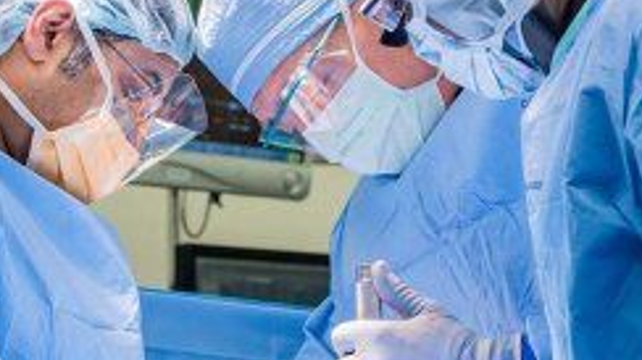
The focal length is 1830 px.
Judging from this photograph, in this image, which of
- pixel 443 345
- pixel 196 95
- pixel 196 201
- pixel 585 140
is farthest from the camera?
pixel 196 201

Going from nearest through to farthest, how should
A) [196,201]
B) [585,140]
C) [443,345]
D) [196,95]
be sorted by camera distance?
[585,140] < [443,345] < [196,95] < [196,201]

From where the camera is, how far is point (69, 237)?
7.79ft

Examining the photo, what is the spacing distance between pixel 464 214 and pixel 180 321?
0.61 metres

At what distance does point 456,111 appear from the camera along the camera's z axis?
7.97 feet

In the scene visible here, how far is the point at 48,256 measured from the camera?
228cm

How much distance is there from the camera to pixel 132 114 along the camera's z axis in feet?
8.17

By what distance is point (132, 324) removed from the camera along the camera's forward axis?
2437 millimetres

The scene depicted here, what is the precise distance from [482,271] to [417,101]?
297 millimetres

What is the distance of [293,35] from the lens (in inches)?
95.9

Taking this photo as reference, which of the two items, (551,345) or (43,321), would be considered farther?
(43,321)

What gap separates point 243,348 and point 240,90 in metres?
0.48

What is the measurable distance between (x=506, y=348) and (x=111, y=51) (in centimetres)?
69

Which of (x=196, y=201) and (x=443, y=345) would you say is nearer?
(x=443, y=345)

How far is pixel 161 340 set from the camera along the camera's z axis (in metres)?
2.78

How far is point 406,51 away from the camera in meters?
2.43

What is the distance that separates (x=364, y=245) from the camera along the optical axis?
2.60 meters

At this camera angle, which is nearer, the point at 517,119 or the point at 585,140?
the point at 585,140

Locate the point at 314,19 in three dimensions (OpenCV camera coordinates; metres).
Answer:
(-0.01, -0.21, 2.43)

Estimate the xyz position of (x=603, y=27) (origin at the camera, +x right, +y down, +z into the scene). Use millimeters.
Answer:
(252, -136, 1640)

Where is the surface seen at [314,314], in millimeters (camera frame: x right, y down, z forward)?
(-10, 201, 2745)

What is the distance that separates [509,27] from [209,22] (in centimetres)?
81

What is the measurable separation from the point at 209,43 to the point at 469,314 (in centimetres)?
57
